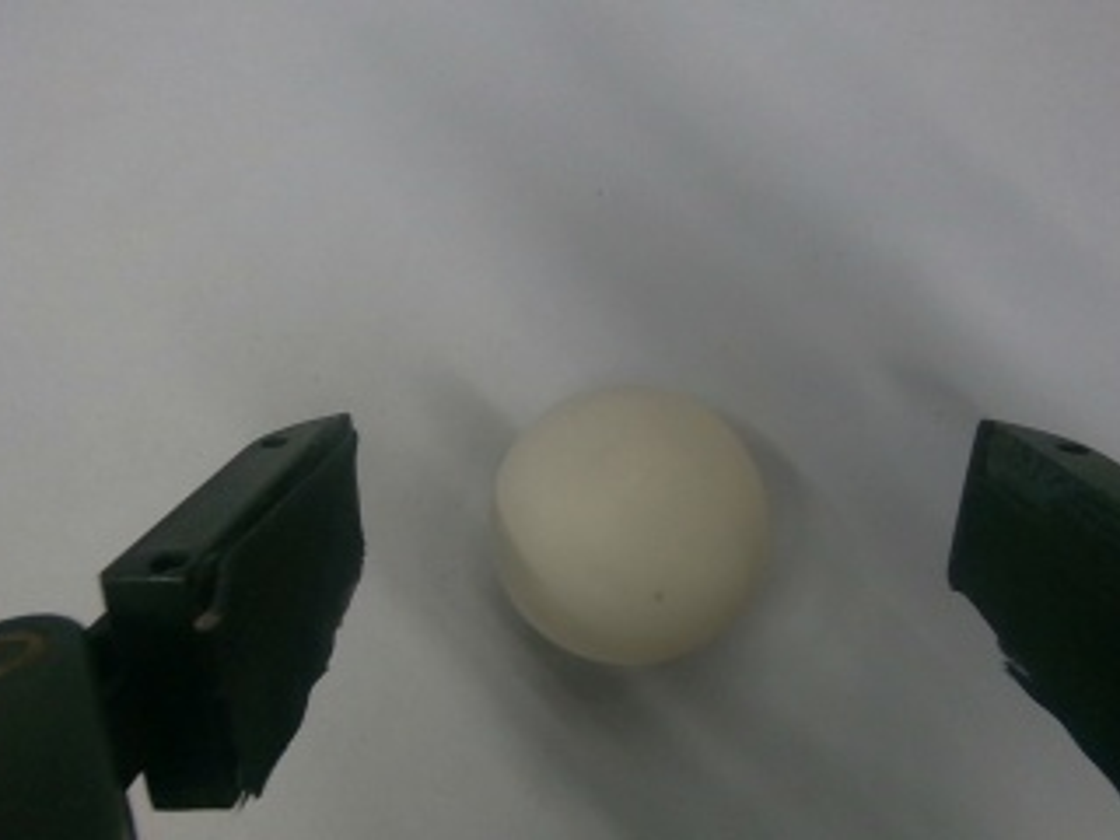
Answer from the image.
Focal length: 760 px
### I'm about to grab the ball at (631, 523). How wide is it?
37 mm

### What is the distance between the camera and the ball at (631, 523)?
95 mm

